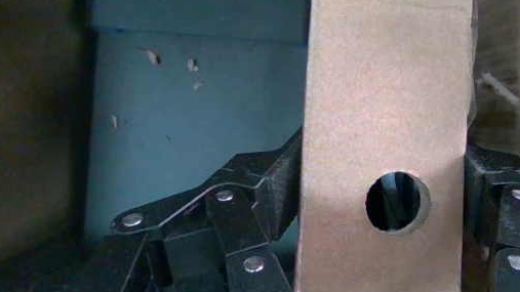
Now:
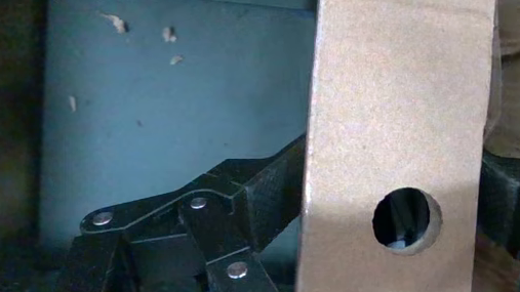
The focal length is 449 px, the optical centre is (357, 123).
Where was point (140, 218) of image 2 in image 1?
on the gripper
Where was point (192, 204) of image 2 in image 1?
on the gripper
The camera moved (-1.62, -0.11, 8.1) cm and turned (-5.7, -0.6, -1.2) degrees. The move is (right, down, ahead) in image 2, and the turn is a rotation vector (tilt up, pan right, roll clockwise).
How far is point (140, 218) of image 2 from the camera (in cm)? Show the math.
In image 1: it moves with the camera, so can't triangulate
Depth: about 10.2 cm
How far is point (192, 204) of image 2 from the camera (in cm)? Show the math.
In image 1: it moves with the camera, so can't triangulate
Depth: about 10.6 cm
